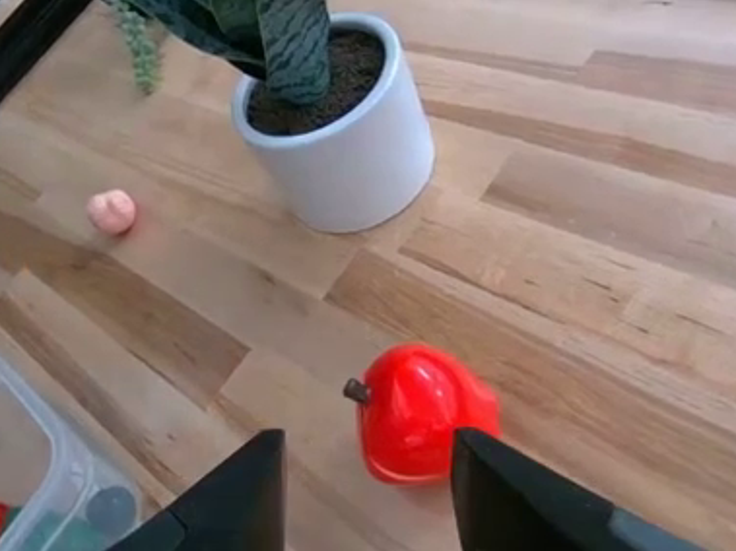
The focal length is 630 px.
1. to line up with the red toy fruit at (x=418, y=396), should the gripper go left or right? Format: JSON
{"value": "right"}
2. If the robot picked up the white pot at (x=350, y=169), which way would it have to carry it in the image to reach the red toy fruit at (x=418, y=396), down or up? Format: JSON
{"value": "down"}
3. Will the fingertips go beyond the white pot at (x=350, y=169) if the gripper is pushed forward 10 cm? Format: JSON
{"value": false}
